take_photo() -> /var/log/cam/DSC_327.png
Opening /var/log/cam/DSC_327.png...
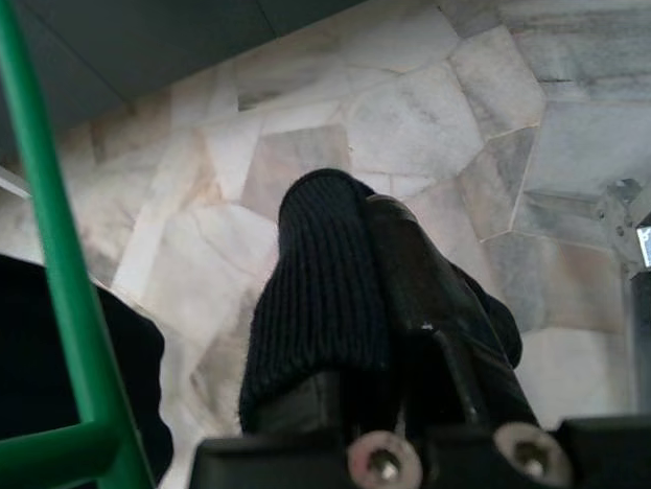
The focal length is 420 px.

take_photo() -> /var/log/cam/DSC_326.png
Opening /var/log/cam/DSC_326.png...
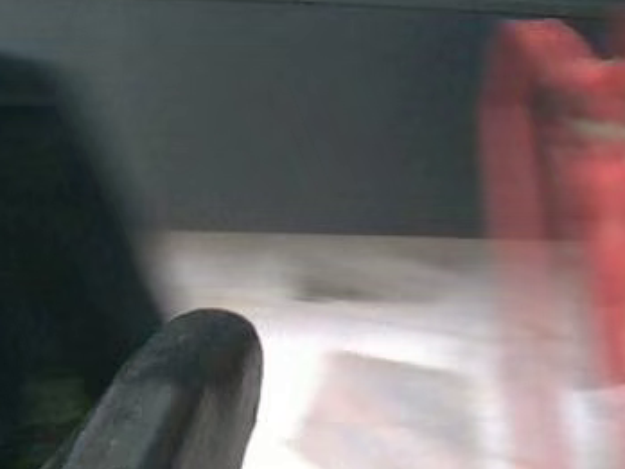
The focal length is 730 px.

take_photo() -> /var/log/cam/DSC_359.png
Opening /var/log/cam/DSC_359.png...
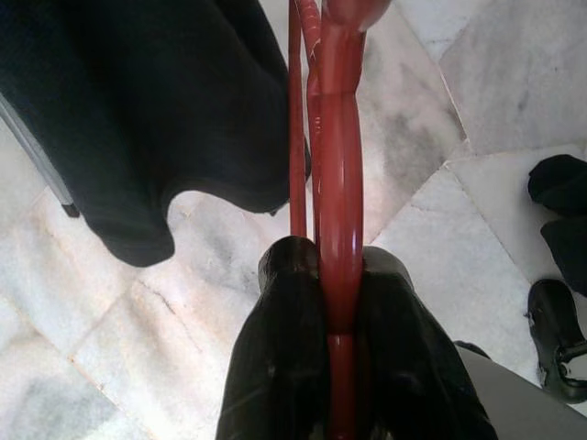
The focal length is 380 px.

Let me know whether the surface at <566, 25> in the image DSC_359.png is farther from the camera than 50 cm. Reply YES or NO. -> YES.
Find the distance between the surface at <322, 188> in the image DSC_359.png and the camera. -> Roughly 7.3 cm.
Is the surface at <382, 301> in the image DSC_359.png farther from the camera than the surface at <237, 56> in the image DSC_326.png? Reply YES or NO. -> NO.
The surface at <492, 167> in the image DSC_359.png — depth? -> Roughly 65.2 cm.
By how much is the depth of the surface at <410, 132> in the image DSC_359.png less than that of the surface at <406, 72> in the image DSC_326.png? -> 19.0 cm.
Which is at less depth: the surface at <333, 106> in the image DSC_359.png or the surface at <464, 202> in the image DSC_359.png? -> The surface at <333, 106> in the image DSC_359.png.
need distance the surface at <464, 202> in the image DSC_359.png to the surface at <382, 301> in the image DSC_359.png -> Roughly 64.6 cm.
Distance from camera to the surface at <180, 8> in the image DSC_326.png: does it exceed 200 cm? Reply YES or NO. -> NO.
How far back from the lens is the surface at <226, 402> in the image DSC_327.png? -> Roughly 78.5 cm.
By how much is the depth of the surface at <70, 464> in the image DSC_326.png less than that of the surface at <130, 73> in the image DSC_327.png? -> 79.4 cm.
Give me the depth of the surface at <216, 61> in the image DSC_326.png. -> Roughly 88.0 cm.
